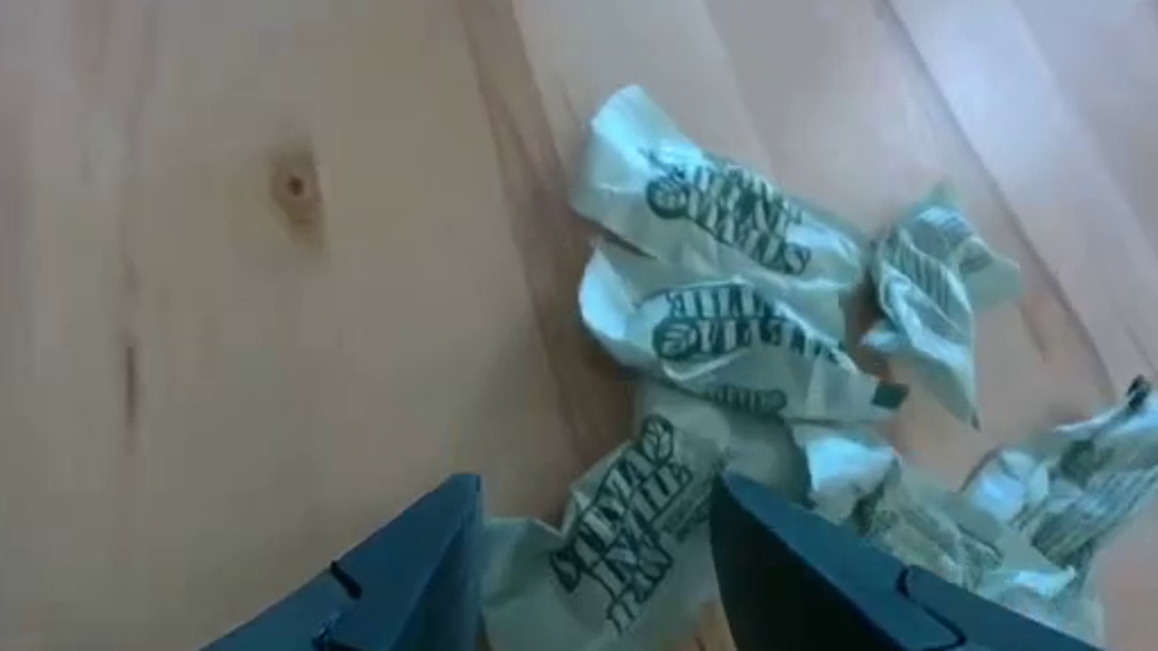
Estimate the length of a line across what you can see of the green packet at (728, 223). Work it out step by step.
Real size: about 5.4 cm
Opposite edges: (589, 138), (846, 296)
Size in pixels = sqrt((846 - 589)^2 + (296 - 138)^2) = 302 px
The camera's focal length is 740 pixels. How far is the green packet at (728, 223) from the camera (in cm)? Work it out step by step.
Distance from the camera = focal length * real size / size in pixels = 740 * 5.4 / 302 = 13.2 cm
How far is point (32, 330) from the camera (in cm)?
10.7
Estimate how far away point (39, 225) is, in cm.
11.3
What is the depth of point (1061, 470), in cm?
12.9
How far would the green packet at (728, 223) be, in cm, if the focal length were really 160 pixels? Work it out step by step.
Distance from the camera = focal length * real size / size in pixels = 160 * 5.4 / 302 = 2.9 cm
